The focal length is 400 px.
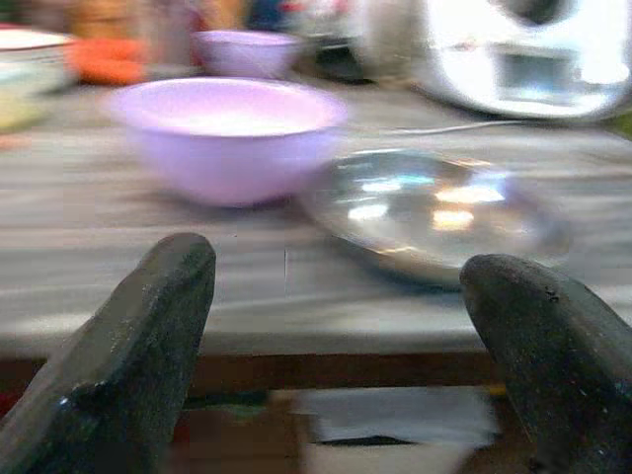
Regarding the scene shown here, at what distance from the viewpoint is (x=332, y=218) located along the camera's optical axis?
0.821 ft

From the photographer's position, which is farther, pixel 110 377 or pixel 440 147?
pixel 440 147

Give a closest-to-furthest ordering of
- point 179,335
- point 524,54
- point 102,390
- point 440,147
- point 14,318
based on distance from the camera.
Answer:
1. point 102,390
2. point 179,335
3. point 14,318
4. point 440,147
5. point 524,54

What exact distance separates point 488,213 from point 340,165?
0.112 m

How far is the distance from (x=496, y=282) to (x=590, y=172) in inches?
17.47

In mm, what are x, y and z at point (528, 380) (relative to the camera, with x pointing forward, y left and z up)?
(76, -40, -28)

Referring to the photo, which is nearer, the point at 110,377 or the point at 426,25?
the point at 110,377

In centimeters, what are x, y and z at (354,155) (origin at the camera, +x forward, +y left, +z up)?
(28.3, -2.3, 5.6)

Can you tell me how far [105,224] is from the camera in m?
0.261

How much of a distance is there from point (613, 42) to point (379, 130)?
0.389 metres

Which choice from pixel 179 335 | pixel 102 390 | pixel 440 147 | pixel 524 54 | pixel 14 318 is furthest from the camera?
pixel 524 54

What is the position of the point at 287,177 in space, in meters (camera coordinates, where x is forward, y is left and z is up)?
(0.252, 0.021, 0.037)

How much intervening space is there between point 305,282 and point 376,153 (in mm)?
117

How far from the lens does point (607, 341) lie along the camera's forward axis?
6.3 cm

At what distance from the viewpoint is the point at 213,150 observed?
220 millimetres

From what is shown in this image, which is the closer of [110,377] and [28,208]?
[110,377]

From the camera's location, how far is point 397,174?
292 millimetres

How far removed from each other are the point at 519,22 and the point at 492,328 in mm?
628

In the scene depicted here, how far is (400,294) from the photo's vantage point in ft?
0.741

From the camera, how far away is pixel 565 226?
256 mm

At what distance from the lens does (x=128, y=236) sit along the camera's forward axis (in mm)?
251

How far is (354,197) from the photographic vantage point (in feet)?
0.881

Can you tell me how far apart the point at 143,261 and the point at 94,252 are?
0.180 metres
